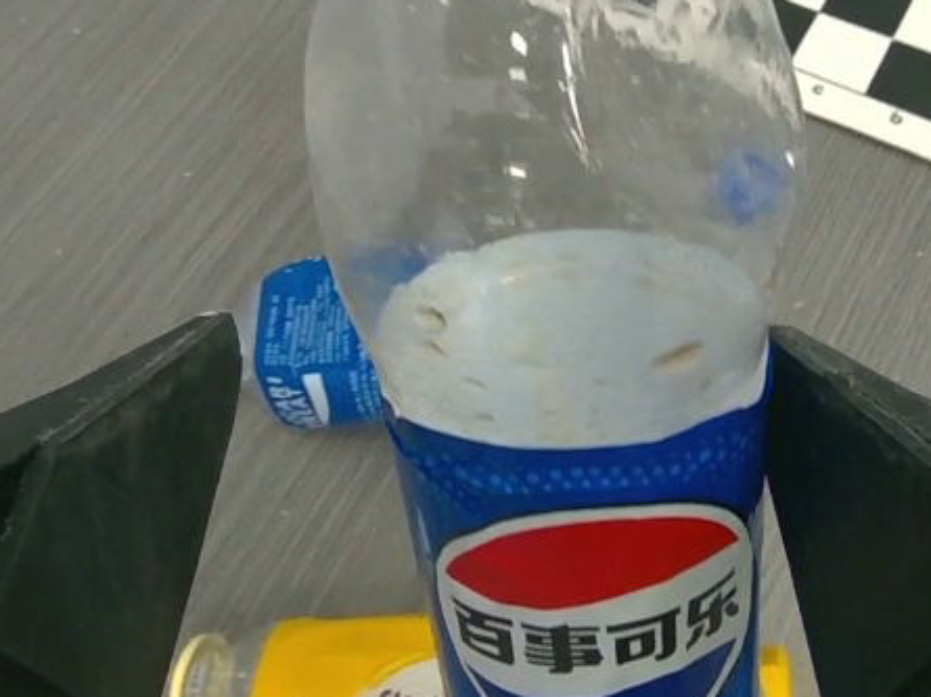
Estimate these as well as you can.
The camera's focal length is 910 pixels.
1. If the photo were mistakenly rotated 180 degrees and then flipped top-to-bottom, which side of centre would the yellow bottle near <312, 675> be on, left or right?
right
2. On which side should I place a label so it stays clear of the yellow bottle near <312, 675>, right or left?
right
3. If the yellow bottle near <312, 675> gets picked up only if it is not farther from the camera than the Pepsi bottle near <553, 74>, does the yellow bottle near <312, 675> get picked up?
no
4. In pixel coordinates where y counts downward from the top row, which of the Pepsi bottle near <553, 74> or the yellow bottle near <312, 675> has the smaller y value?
the Pepsi bottle
